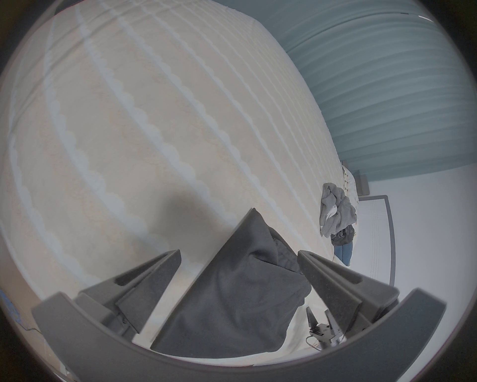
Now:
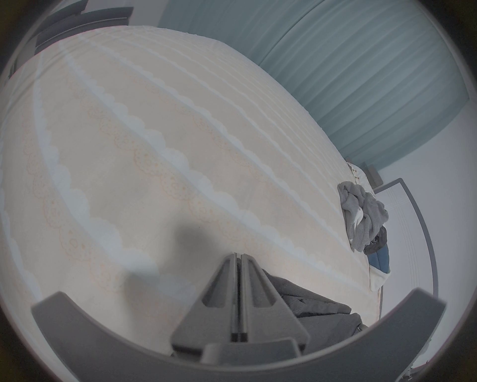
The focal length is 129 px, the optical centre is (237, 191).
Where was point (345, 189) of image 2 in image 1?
[328, 188]
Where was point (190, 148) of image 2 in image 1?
[241, 146]
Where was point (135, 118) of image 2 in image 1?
[210, 117]
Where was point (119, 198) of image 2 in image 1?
[209, 170]
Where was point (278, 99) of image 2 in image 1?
[296, 100]
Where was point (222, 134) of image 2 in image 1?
[257, 137]
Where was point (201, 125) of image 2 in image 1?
[246, 129]
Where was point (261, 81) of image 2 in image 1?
[286, 78]
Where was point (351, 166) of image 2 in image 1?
[345, 169]
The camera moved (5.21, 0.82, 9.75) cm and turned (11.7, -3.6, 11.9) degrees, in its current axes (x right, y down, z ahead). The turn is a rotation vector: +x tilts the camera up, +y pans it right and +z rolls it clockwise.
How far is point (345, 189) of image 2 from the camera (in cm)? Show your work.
Same point in image 1: (328, 188)
Lens distortion: too large to triangulate
Estimated depth: about 34.3 cm
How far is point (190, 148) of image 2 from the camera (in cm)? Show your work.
Same point in image 1: (241, 146)
Lens distortion: small
Without the rotation = (241, 146) rotated by (-11.7, 3.6, -11.9) degrees = (242, 173)
Disparity in x = 242 - 190 = 52 px
Pixels from centre = 242 - 237 = 5 px
Depth = (focal length * move right - pixels from centre * move ahead) / disparity = (129 * 5.21 - 5 * 9.75) / 52 = (672.09 - 48.75) / 52 = 623.34 / 52 = 12.0 cm
